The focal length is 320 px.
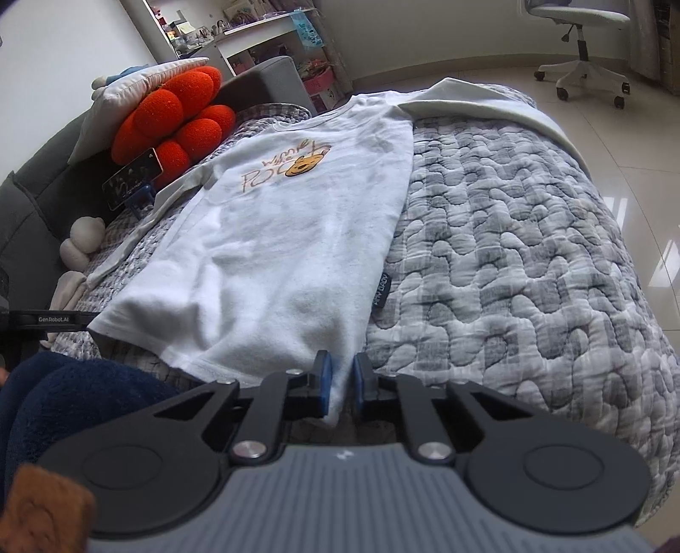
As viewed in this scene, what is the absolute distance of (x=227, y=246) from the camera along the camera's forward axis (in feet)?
0.963

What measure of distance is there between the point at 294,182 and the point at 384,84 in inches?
80.02

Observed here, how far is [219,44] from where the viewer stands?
1002mm

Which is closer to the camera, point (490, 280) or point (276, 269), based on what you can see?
point (490, 280)

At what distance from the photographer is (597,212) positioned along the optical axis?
0.170 meters

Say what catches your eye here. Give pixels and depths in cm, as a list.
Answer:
- shirt [276, 255]: 24.9 cm
- orange cushion [174, 123]: 61.5 cm

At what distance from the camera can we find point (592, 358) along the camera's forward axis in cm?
11.1

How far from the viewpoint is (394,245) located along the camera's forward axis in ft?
0.688

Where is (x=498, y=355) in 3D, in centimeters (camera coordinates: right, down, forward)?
(7.5, 3.5, 13.5)

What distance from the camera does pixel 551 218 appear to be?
0.170m

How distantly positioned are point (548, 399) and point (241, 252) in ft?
0.847

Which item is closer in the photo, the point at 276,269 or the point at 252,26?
the point at 276,269

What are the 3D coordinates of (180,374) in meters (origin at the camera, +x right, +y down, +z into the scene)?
(-0.116, 0.066, 0.199)

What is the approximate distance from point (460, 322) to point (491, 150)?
7.06 inches

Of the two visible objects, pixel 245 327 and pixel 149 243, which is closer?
pixel 245 327

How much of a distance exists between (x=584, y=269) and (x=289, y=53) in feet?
7.162

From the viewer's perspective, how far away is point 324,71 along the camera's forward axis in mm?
1750

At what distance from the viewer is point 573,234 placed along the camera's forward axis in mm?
157
